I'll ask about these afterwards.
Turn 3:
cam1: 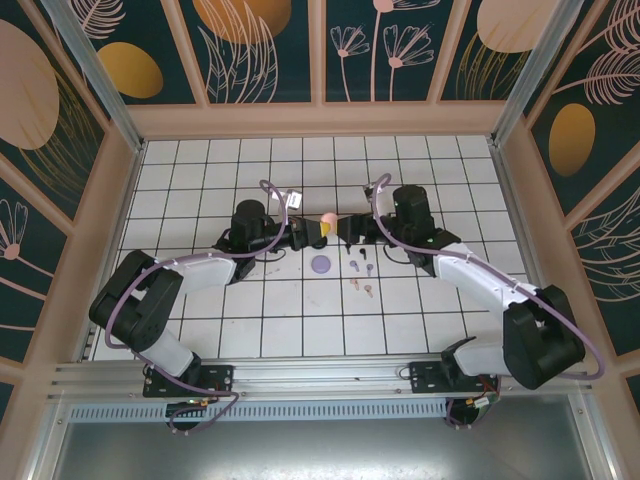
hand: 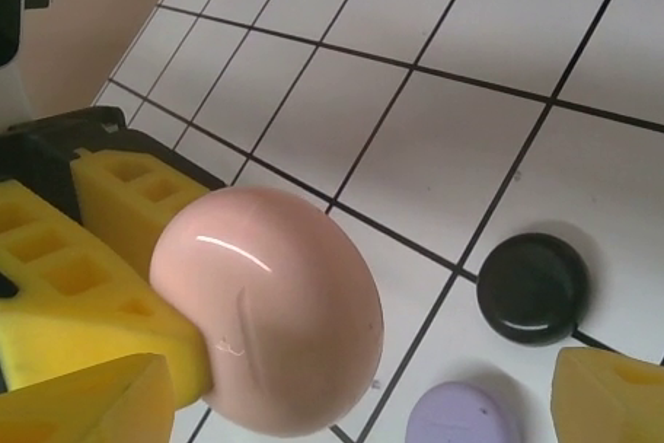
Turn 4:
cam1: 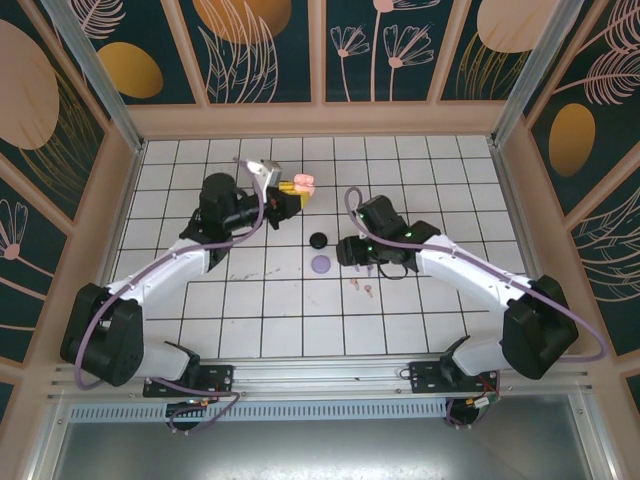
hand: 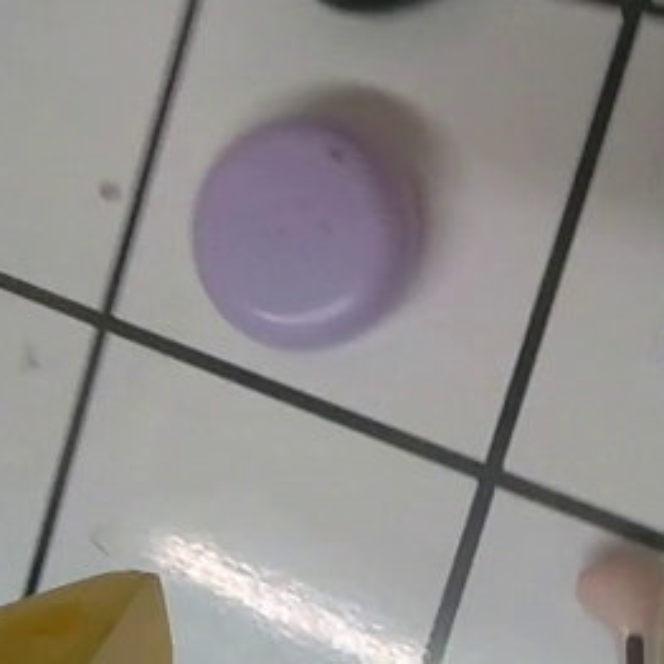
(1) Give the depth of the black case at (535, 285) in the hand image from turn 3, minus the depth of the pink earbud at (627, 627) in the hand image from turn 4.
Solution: 0.048m
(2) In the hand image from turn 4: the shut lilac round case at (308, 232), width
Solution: ~0.048m
